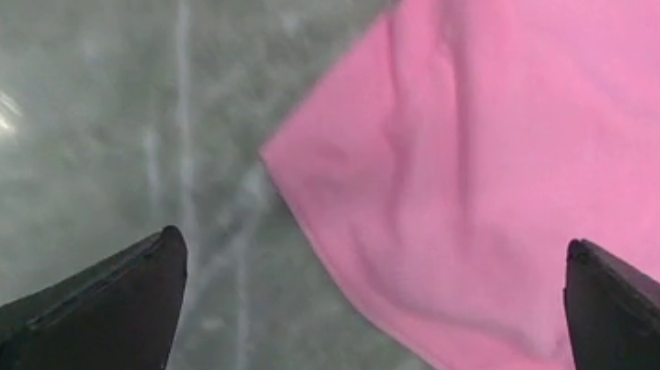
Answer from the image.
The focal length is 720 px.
Projected onto the approach axis, the distance from the fingertips to the pink cloth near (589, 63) comes to 141 millimetres.
To reach the pink cloth, the hand has to go right.
